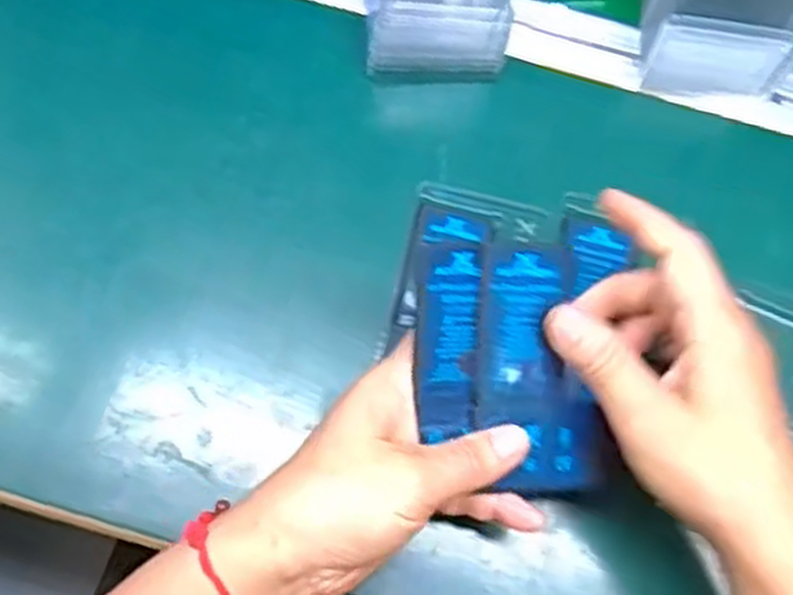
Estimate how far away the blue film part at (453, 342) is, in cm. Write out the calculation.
Edge pixels: (451, 241), (440, 443)
Physical span ≈ 8.2 cm
Span in the image = √((451 - 440)² + (443 - 241)²) = 202 px
Focal length ≈ 890 px
Depth = focal length × physical span / span in the image = 890 × 8.2 / 202 = 36.1 cm
